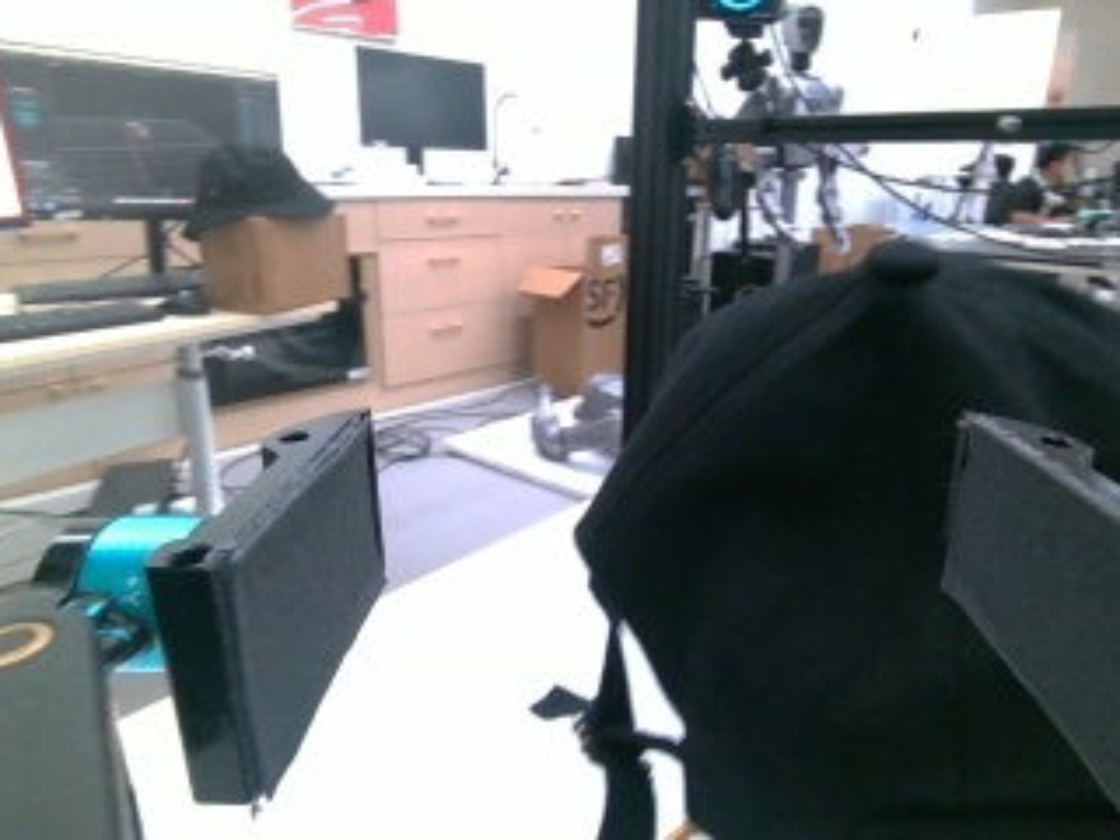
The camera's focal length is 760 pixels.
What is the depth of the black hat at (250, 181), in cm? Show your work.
Actual span ~ 14.2 cm
Edge pixels: (244, 145), (256, 214)
Span in the image = sqrt((256 - 244)**2 + (214 - 145)**2) = 70 px
Depth = focal length * actual span / span in the image = 760 * 14.2 / 70 = 154.2 cm
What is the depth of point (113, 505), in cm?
206.3
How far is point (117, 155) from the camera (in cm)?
158.6
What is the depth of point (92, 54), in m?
1.522
